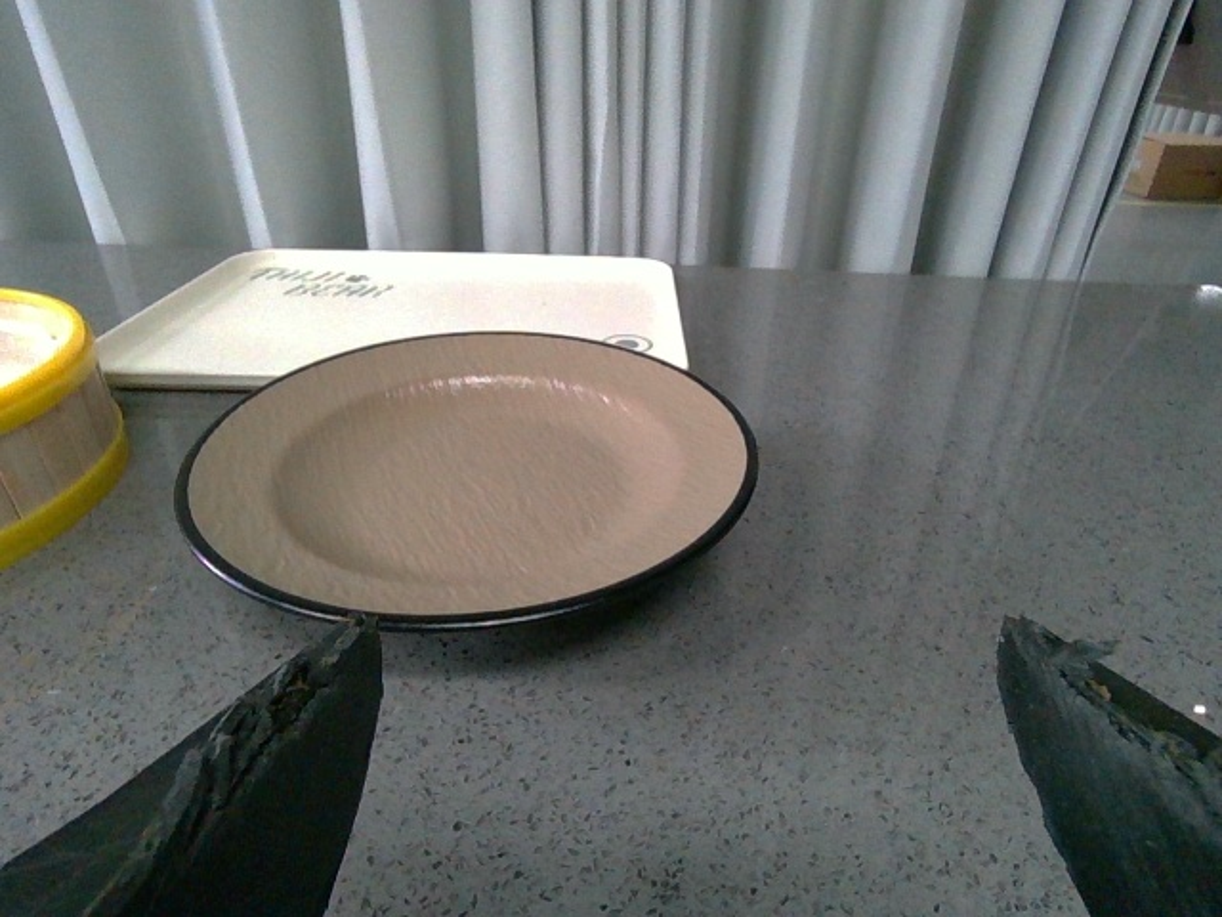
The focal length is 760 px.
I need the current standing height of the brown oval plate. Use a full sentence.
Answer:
As it sits, the brown oval plate is 5 centimeters tall.
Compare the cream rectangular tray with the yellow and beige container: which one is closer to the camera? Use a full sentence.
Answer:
The cream rectangular tray and the yellow and beige container differ in depth, and the closer of them is the yellow and beige container.
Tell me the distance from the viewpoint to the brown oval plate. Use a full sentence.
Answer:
The distance from the camera to the brown oval plate is 33 centimeters.
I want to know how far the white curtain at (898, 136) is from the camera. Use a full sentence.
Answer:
Relative to the camera, the white curtain at (898, 136) sits at a depth of 66 centimeters.
